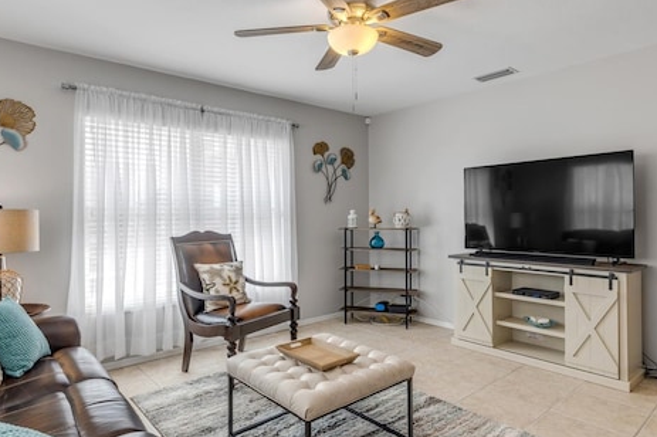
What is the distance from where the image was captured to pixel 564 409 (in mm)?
2691

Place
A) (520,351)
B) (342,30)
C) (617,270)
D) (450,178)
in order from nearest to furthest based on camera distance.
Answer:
1. (342,30)
2. (617,270)
3. (520,351)
4. (450,178)

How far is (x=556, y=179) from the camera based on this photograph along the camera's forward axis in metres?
3.50

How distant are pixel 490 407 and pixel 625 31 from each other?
9.22 feet

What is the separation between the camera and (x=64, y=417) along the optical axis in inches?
65.3

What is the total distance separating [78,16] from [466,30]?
261cm

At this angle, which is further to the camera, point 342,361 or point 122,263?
point 122,263

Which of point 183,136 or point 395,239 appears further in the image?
point 395,239

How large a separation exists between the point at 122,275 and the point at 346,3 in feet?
8.94

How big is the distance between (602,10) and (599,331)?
2240 millimetres

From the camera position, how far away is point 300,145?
15.5 ft

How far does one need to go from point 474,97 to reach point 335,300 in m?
2.83

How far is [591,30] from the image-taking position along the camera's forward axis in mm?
2935

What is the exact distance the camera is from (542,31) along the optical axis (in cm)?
294

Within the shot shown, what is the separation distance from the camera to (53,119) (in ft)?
10.3

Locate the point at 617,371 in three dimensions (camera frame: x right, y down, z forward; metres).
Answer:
(2.10, 1.11, 3.00)

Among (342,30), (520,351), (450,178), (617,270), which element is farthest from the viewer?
(450,178)

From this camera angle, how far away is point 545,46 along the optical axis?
10.5 ft

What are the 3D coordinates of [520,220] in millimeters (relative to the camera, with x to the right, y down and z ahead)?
(1739, 19, 3747)

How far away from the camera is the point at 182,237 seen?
11.8 feet

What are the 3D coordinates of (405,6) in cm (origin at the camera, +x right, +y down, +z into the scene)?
(38, -105, 204)

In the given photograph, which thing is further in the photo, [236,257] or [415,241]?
[415,241]

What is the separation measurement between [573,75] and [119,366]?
4.67m
